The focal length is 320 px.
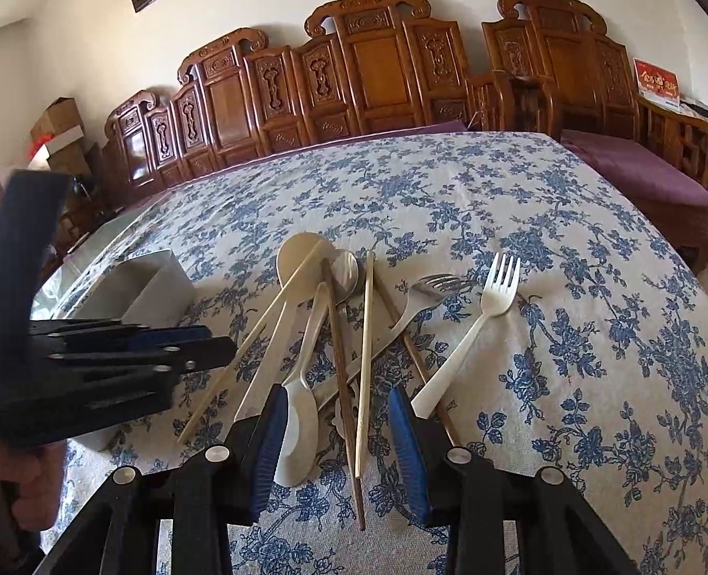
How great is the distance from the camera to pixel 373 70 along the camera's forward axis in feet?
3.506

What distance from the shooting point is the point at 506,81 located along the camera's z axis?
1.846 ft

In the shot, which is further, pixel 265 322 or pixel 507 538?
pixel 265 322

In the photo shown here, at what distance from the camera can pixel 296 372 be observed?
200mm

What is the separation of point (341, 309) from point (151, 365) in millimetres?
149

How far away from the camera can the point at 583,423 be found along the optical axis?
0.130 meters

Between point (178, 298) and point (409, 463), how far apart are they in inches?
10.93

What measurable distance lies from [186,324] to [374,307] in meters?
0.180

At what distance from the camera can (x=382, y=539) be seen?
0.113 m

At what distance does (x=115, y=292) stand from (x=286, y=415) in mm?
331

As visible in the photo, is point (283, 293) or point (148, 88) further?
point (148, 88)

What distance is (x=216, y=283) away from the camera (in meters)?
0.316

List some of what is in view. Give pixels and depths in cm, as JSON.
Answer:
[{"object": "blue-flowered tablecloth", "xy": [571, 256], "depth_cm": 23.5}]

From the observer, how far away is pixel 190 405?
19.7cm

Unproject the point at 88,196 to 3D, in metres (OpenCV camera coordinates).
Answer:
(-1.567, -0.595, 1.356)

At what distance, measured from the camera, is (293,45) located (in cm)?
109.8

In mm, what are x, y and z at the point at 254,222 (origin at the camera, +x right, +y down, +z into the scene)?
(-133, -90, 412)

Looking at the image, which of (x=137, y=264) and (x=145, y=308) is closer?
(x=145, y=308)
